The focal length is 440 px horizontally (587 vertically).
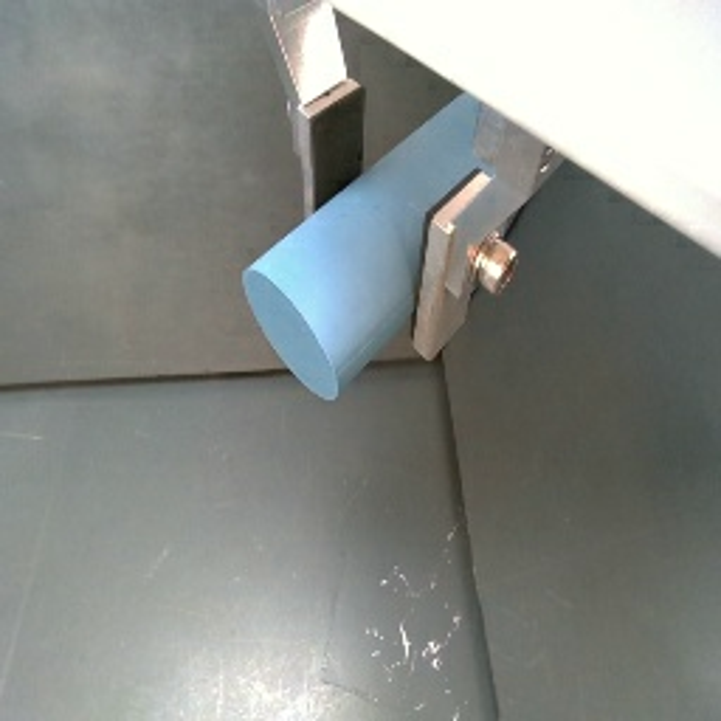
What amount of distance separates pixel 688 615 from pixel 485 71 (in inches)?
6.98

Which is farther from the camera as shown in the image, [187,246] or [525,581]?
[187,246]

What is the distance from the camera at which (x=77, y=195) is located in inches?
10.85

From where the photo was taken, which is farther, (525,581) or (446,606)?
(446,606)

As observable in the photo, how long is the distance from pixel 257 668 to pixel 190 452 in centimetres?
10.8

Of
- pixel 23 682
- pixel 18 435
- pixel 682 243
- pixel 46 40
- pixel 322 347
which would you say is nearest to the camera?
pixel 322 347

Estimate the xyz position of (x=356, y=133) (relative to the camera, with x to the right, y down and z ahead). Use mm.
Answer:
(1, -59, 149)

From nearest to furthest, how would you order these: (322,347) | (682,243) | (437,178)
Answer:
(322,347), (437,178), (682,243)

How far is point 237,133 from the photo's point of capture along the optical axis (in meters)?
0.269

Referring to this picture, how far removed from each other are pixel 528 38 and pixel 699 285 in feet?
0.592

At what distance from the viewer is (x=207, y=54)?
26.1cm

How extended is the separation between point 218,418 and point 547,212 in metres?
0.229

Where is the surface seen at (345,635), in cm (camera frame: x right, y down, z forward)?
(-0.4, 10.7, 23.2)

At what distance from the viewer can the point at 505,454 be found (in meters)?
0.241

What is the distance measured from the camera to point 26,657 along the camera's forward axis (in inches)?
9.07

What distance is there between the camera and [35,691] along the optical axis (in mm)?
223

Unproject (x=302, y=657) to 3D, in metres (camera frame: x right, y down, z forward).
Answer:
(-0.026, 0.114, 0.227)

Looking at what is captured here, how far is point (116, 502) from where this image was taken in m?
0.266

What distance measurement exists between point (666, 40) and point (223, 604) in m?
0.250

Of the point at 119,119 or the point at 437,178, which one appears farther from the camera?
the point at 119,119

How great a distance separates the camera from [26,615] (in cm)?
23.9

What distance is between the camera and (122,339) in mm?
293

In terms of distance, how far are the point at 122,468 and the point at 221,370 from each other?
0.076m
